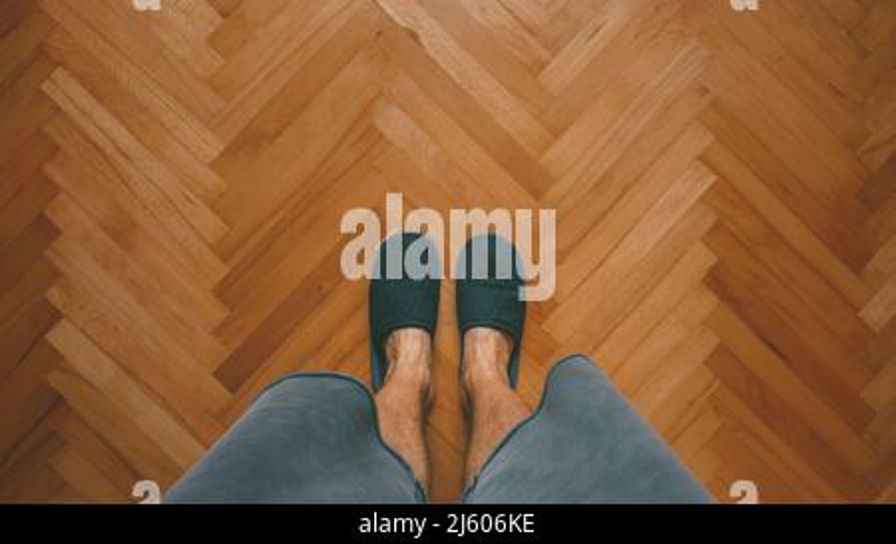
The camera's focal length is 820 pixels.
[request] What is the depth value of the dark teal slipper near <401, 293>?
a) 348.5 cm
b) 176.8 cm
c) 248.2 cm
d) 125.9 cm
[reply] d)
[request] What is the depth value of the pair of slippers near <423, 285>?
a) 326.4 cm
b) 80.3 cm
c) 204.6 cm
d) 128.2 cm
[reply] d)
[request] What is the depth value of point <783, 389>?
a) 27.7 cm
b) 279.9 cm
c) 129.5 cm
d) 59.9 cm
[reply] c)
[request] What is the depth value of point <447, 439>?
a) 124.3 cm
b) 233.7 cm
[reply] a)
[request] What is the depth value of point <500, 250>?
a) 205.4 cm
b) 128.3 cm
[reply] b)
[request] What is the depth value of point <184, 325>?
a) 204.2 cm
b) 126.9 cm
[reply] b)
